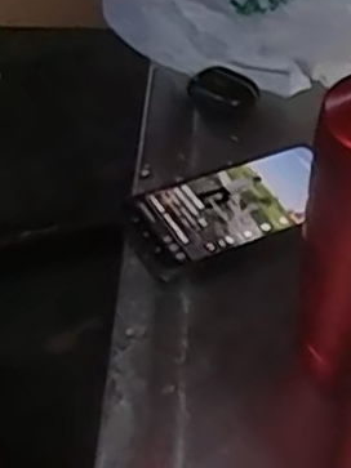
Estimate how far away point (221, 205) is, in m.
0.57
